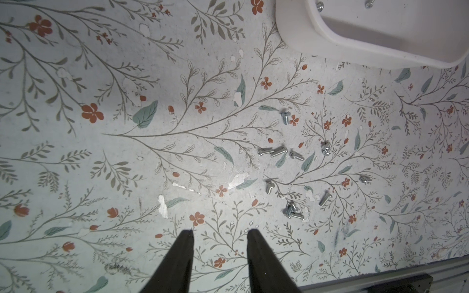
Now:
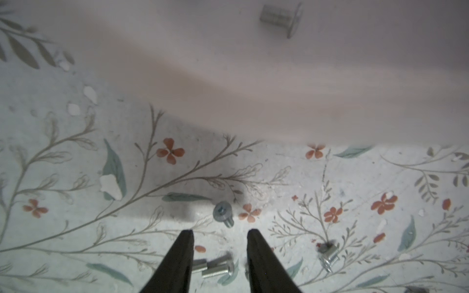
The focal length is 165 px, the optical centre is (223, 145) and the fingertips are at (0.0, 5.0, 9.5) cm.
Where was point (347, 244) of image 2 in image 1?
[333, 143]
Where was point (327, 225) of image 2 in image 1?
[325, 131]
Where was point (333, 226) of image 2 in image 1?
[327, 132]
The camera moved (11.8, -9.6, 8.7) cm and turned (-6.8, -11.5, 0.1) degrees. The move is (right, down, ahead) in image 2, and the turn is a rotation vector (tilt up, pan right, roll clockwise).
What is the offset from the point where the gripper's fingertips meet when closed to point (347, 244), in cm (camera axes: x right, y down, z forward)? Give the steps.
In image 1: (333, 143)
Lens distortion: small
Corrected for the turn = (333, 143) rotated by (6.8, 11.5, -0.1) degrees = (391, 121)
Parallax in y = 121 - 244 = -123 px
Pixels from centre = 121 - 145 = -24 px
Depth = (focal length × move down - pixels from centre × move ahead) / parallax = (165 × (-9.6) - (-24) × 8.7) / (-123) = (-1584 - (-208.8)) / (-123) = -1375.2 / (-123) = 11.2 cm
Right of the camera ≈ 8.5 cm
Down from the camera ≈ 6.3 cm
Offset = (right, down, depth) - fingertips = (8.5, 6.3, 11.2) - (0.0, 5.0, 9.5) = (8.5, 1.3, 1.7) cm
Between the fingers? no
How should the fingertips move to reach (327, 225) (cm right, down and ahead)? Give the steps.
In image 1: (325, 131)
Lens distortion: small
Corrected for the turn = (325, 131) rotated by (6.8, 11.5, -0.1) degrees = (381, 107)
Parallax in y = 107 - 225 = -118 px
Pixels from centre = 107 - 145 = -38 px
Depth = (focal length × move down - pixels from centre × move ahead) / parallax = (165 × (-9.6) - (-38) × 8.7) / (-118) = (-1584 - (-330.6)) / (-118) = -1253.4 / (-118) = 10.6 cm
Right of the camera ≈ 6.7 cm
Down from the camera ≈ 4.8 cm
Offset = (right, down, depth) - fingertips = (6.7, 4.8, 10.6) - (0.0, 5.0, 9.5) = (6.7, -0.2, 1.1) cm
Between the fingers? no
